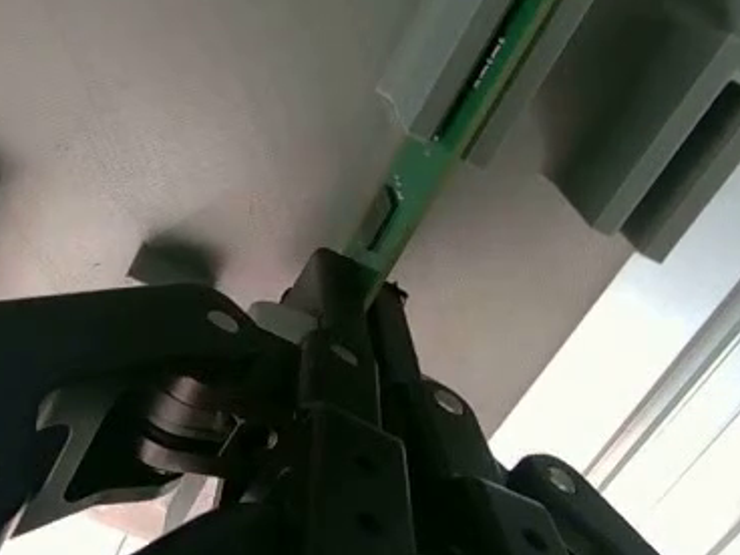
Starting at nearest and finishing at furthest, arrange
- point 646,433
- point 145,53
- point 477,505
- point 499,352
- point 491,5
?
point 477,505
point 491,5
point 145,53
point 499,352
point 646,433

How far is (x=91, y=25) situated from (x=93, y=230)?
39 mm

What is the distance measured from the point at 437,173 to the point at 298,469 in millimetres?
69

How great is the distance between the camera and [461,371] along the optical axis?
17.6cm

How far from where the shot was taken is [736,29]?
0.491 feet

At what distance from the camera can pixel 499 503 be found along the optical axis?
9.9cm

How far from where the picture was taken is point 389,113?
151mm

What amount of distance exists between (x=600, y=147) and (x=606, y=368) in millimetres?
59

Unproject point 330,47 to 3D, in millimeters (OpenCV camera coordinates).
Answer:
(-7, -41, 145)

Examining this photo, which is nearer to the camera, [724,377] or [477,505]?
[477,505]

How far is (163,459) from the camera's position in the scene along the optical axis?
10.8 cm

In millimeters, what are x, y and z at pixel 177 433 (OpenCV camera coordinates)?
(-27, 22, 110)

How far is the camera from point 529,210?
161 mm

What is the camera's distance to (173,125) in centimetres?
14.9

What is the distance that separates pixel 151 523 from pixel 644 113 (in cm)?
13.9

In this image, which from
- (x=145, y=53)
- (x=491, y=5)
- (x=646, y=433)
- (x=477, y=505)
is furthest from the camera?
(x=646, y=433)

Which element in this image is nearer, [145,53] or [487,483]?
[487,483]

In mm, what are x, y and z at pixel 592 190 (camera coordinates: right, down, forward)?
(38, -15, 145)

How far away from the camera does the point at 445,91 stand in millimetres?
128

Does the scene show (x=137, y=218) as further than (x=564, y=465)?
Yes

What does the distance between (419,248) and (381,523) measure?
85 mm

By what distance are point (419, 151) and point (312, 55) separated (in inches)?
1.01

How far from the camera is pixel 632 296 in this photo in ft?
0.586
